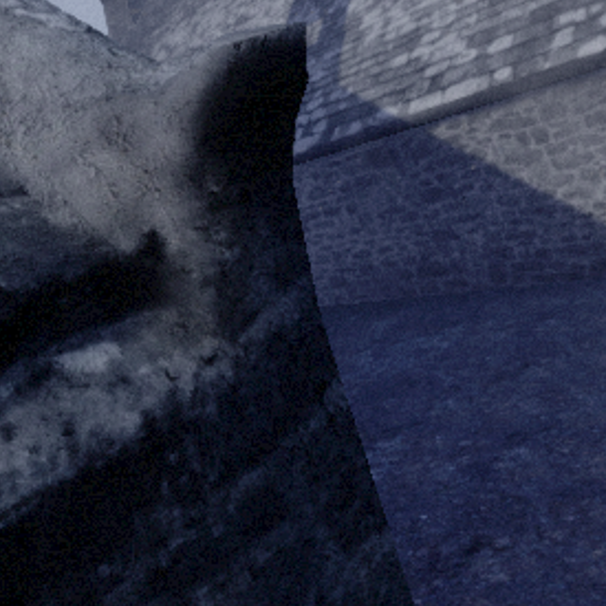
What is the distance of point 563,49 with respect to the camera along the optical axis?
382 inches

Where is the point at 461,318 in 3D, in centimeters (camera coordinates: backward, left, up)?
(-1047, -211, -20)

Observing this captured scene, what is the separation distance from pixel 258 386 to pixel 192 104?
0.75 metres

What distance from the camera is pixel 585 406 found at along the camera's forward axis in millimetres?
6867

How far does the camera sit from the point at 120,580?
1544mm

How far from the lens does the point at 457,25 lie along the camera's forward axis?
1131 centimetres

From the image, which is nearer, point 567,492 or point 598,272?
point 567,492

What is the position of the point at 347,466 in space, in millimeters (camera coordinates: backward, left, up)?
(-2178, -112, -484)

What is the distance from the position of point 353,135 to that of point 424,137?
1.14m

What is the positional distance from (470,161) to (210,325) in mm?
9697

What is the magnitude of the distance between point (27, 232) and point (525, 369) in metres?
7.04

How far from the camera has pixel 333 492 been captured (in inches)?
82.9

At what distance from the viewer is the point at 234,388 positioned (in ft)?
5.99

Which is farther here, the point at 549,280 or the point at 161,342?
the point at 549,280

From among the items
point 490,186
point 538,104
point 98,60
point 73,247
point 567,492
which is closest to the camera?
point 73,247

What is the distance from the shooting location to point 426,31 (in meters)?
11.7

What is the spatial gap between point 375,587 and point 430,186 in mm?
9768

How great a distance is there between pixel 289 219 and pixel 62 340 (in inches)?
28.9

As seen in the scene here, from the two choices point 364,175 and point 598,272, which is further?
point 364,175

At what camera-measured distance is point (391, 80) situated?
38.6ft

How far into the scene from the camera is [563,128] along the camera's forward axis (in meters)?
10.0

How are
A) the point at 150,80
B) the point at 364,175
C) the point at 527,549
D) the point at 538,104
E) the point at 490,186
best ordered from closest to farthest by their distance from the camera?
1. the point at 150,80
2. the point at 527,549
3. the point at 538,104
4. the point at 490,186
5. the point at 364,175

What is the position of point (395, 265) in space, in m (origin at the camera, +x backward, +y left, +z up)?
(-12.37, -1.45, 0.65)
